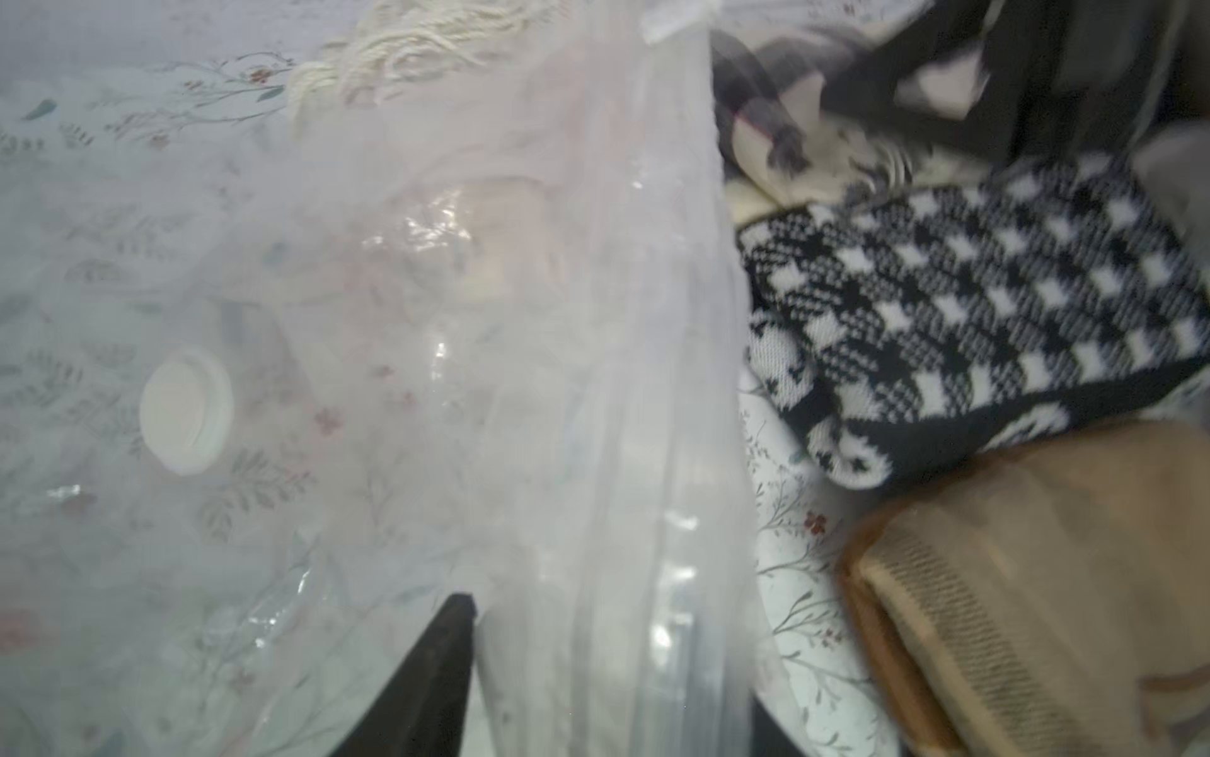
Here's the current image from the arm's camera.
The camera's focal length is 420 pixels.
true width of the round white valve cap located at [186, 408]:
5.4 cm
